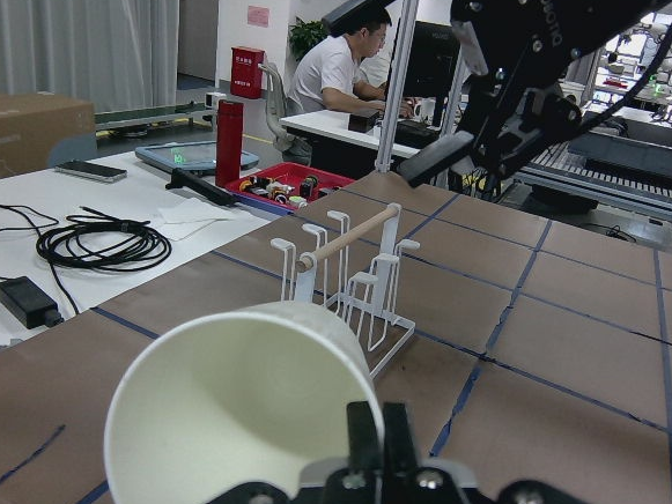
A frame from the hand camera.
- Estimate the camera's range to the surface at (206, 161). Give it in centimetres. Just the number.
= 148.5
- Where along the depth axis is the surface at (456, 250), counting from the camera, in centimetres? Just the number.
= 107.3
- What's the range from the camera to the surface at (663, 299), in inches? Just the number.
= 39.1
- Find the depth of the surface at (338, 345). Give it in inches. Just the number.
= 6.4
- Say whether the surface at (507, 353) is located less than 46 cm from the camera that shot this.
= nope
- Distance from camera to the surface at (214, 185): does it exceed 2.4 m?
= nope
